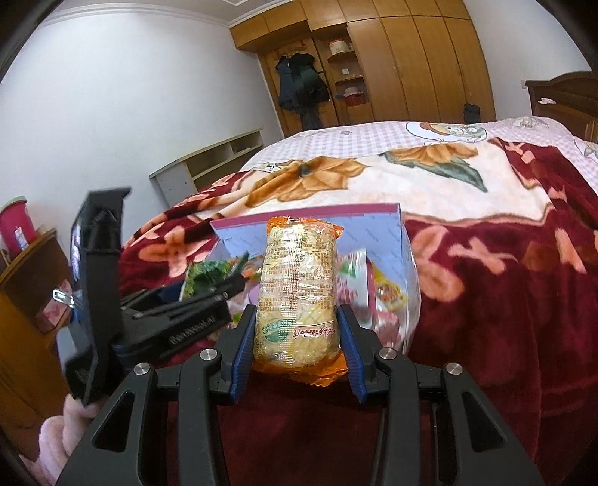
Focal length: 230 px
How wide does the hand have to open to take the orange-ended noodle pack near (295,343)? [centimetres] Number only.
3.8
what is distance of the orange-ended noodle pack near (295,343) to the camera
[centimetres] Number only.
9.6
